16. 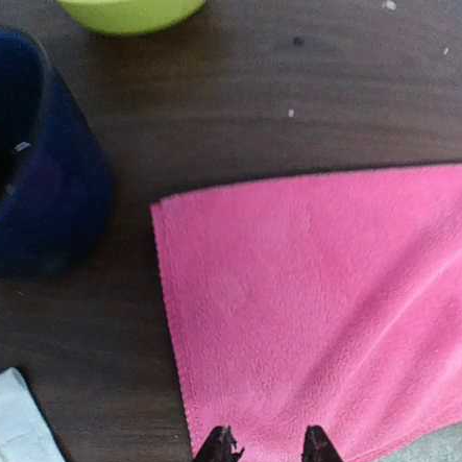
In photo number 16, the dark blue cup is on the left.
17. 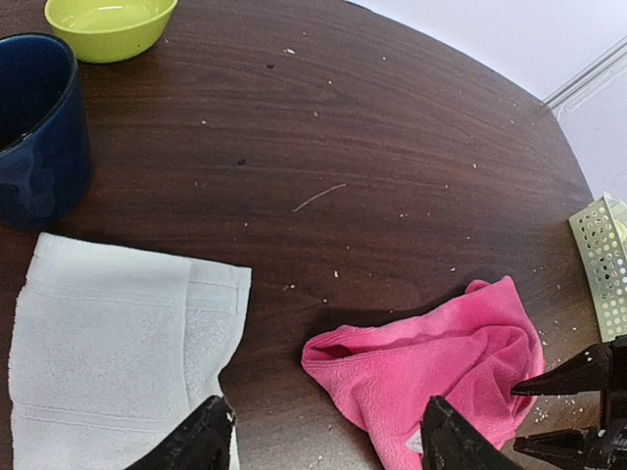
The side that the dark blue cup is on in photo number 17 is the left.
